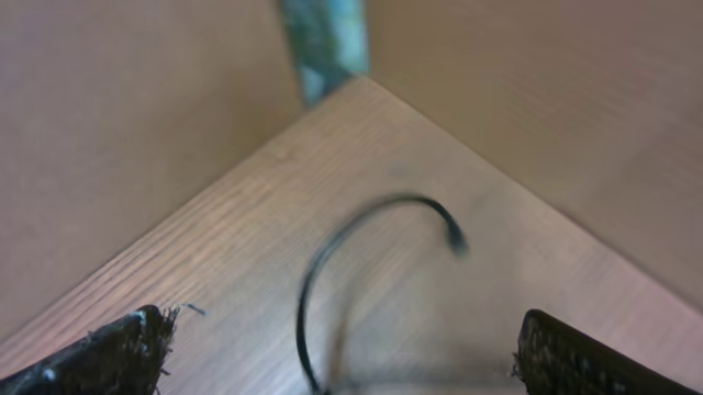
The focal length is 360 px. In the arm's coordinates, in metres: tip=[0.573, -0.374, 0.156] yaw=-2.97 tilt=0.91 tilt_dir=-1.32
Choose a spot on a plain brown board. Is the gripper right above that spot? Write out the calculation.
Plain brown board: pixel (149, 91)
Going straight down, the gripper lands at: (371, 357)
Gap right in the image ≈ -0.134 m
Gap up in the image ≈ 0.149 m
Image right, in the arm's axes = (cos(yaw), sin(yaw)) = (cos(-2.97), sin(-2.97)) = (-0.985, -0.171)
Image up, in the arm's axes = (-sin(yaw), cos(yaw)) = (0.171, -0.985)
Move = gap right × image right + gap up × image up = -0.134 × (-0.985, -0.171) + 0.149 × (0.171, -0.985) = (0.157, -0.124) m
New position = tip + move = (0.573, -0.374) + (0.157, -0.124) = (0.730, -0.498) m
Length of the move = √(0.157² + (-0.124)²) = 0.200 m
Lined up (within 0.02 m)? 0.200 ≥ 0.02, so no
